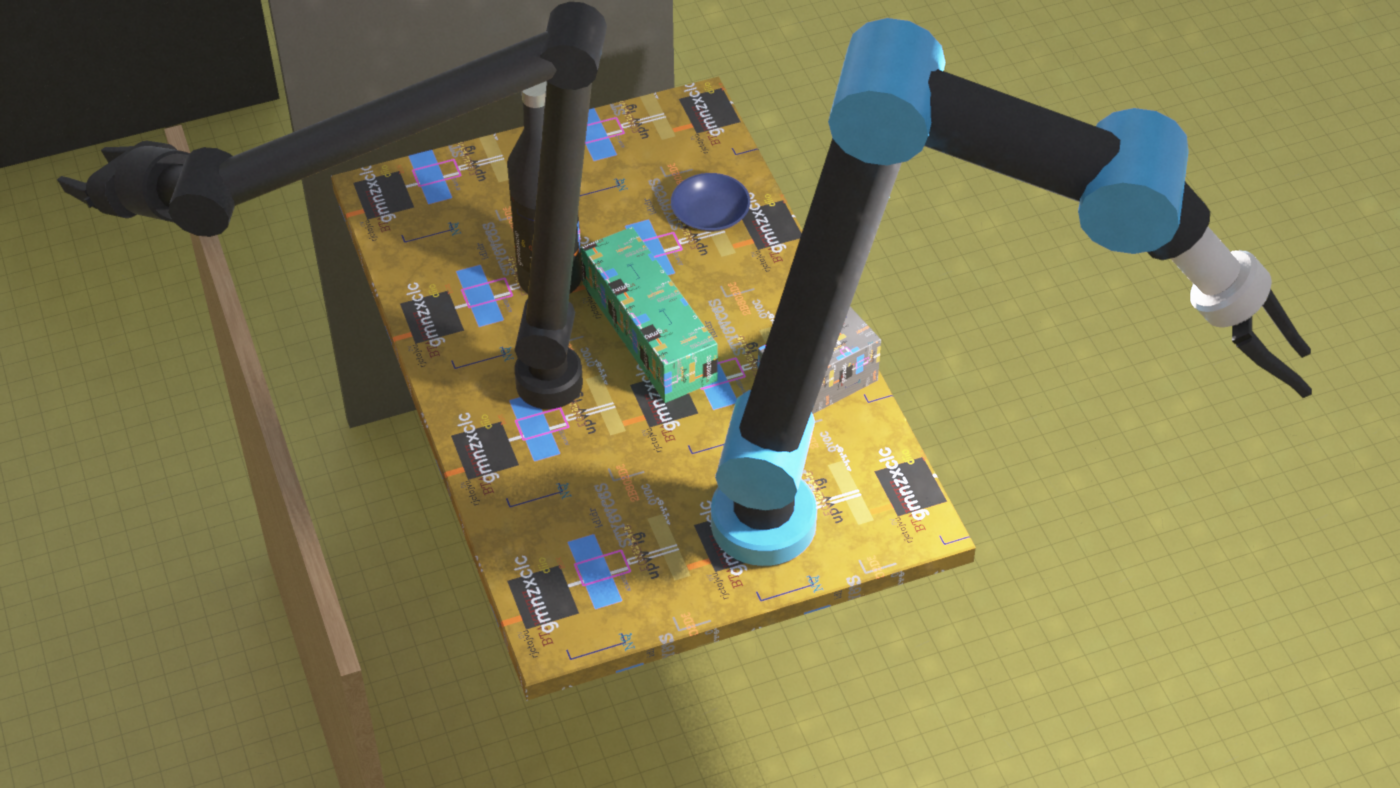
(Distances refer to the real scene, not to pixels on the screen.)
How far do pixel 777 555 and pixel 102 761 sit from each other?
3.861ft

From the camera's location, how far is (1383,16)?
4.199 m

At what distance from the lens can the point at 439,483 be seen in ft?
11.669

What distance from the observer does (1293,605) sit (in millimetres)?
3408

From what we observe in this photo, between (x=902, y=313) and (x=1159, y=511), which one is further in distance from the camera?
(x=902, y=313)

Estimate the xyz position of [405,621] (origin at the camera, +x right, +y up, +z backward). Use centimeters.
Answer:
(-41.4, -32.0, -340.0)

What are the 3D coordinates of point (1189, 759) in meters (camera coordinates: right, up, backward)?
(0.658, -0.491, -3.249)

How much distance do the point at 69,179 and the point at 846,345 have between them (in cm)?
84.9

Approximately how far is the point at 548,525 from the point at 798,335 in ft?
1.448

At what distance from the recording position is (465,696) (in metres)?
3.320

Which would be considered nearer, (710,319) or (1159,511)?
(710,319)

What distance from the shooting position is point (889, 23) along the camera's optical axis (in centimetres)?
208.2

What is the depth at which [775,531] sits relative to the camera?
2.557 metres

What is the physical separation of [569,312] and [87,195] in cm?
53.4

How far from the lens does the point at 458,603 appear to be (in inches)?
134.62

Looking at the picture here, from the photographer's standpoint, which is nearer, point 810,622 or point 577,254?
point 577,254

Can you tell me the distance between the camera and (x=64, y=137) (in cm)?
397.6
